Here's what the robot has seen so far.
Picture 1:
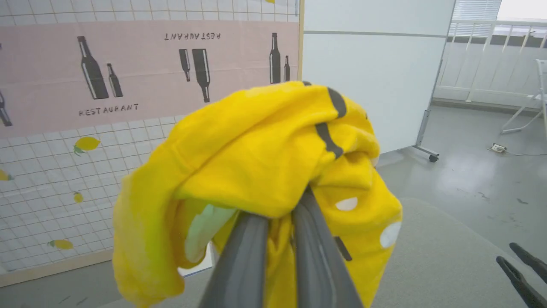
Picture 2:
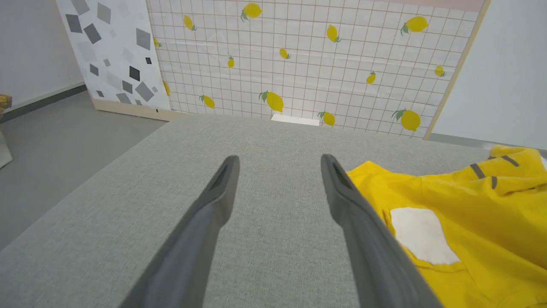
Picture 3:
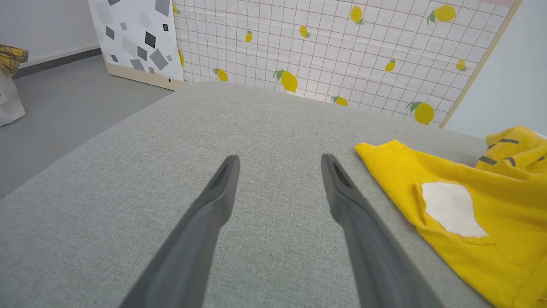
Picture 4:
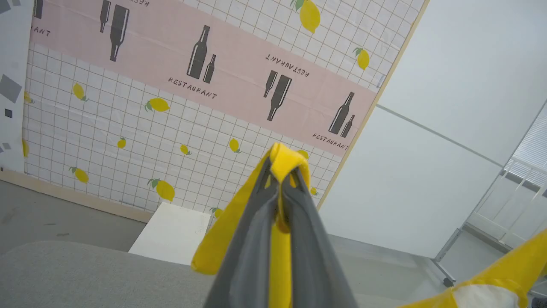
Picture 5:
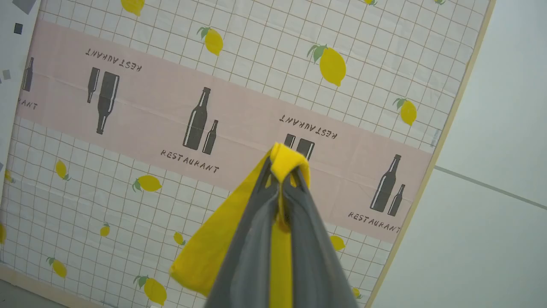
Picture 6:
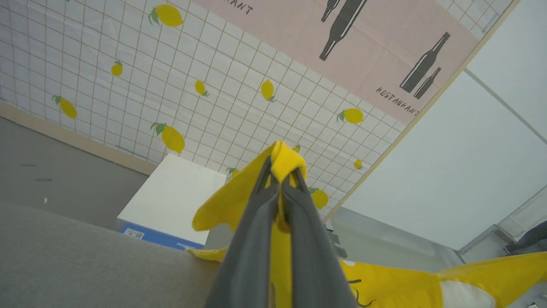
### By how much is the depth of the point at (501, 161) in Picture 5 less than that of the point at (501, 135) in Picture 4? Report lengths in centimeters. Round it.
39cm

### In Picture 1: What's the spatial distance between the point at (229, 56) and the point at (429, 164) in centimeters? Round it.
167cm

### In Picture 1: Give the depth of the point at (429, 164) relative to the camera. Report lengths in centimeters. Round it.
158cm

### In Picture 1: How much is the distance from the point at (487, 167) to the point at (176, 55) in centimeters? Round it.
217cm

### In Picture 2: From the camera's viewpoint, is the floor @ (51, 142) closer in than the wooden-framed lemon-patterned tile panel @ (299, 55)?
No

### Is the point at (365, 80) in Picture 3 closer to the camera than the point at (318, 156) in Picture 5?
No

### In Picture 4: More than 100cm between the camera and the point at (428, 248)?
Yes

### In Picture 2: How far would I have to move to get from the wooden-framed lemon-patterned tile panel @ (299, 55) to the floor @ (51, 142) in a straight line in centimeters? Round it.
125cm

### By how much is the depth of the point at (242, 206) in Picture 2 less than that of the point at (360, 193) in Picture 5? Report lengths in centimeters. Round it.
37cm

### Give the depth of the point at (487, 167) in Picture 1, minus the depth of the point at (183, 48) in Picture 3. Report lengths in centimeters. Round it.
52cm

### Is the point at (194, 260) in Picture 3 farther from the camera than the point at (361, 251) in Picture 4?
No

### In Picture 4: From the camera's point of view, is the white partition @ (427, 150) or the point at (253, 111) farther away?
The white partition @ (427, 150)

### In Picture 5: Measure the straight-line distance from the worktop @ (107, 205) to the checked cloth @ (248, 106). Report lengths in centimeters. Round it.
52cm

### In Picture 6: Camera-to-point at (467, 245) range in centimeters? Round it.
130cm

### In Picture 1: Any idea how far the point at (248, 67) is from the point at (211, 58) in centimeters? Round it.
13cm

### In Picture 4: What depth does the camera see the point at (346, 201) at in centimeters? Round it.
122cm

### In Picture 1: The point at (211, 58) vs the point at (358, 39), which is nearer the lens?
The point at (211, 58)

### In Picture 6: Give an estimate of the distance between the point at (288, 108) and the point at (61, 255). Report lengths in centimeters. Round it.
56cm

